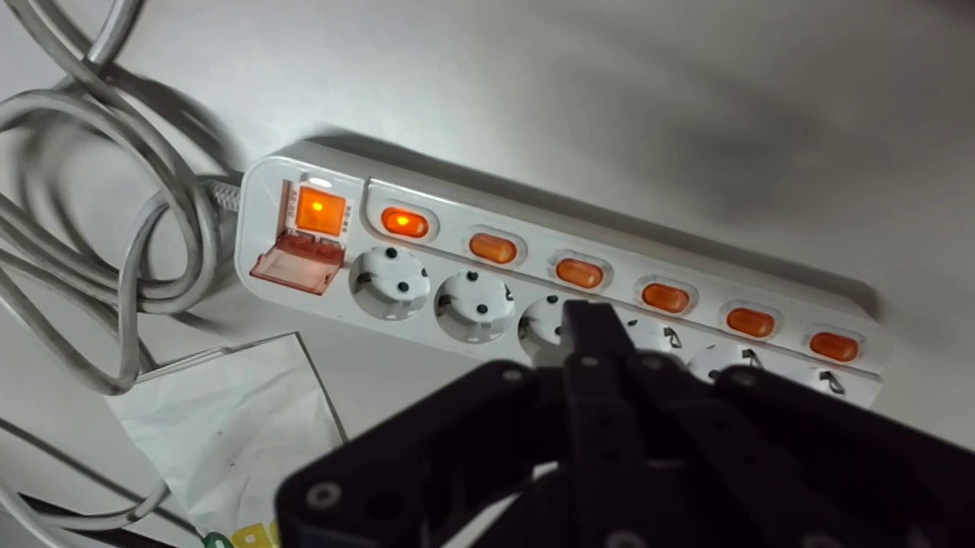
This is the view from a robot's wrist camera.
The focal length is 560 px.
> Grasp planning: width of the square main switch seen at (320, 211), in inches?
Close to 0.9 in.
